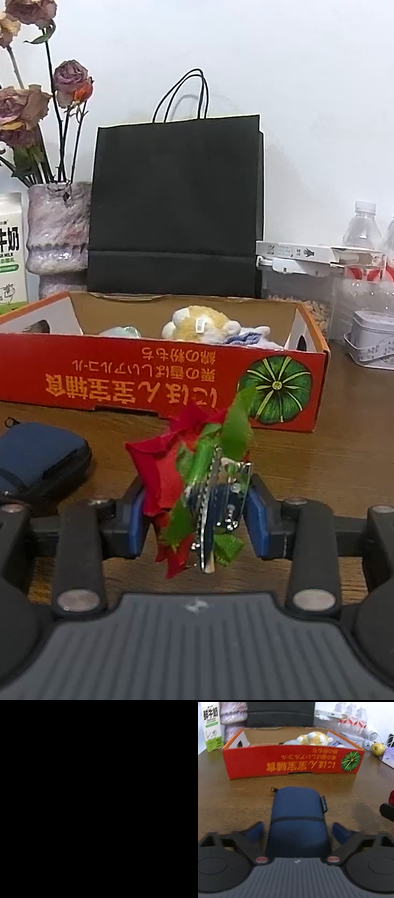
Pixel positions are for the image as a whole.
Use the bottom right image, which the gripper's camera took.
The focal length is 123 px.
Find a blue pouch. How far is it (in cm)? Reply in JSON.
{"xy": [297, 815], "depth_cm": 14.0}
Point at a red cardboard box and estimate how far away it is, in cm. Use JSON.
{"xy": [292, 763], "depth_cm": 25.0}
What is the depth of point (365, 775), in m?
0.32
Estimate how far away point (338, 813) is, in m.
0.20
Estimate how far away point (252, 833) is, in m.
0.11
